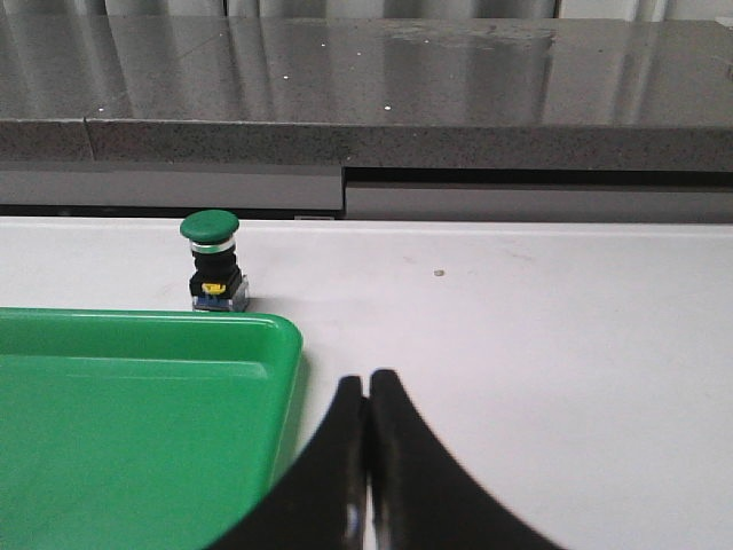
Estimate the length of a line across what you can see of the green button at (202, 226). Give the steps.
Actual span ≈ 3.7 cm
Edges: (180, 226), (237, 226)
Span in pixels = 237 - 180 = 57 px
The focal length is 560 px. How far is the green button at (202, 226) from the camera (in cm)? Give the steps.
Distance from the camera = focal length · actual span / span in pixels = 560 · 3.7 / 57 = 36.4 cm
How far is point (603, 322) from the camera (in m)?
0.41
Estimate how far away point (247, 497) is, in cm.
25.3
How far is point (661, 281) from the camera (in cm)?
45.7
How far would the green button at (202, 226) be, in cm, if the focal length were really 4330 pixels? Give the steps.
Distance from the camera = focal length · actual span / span in pixels = 4330 · 3.7 / 57 = 281.1 cm
